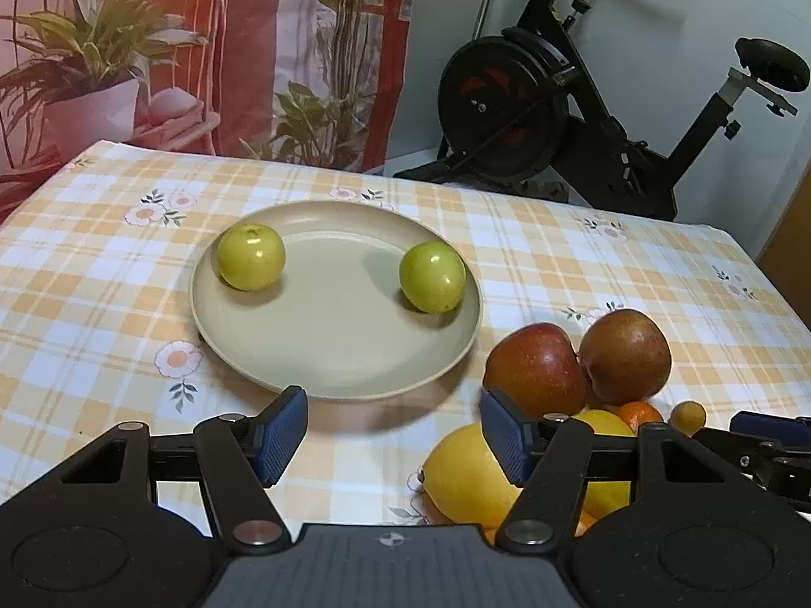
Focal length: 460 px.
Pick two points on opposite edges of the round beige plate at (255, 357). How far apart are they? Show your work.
Real span ≈ 19.4 cm
Edges: (190, 289), (480, 312)
Span in pixels = √((480 - 190)² + (312 - 289)²) = 291 px
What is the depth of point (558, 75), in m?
1.137
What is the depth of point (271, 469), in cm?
9.6
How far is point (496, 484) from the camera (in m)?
0.190
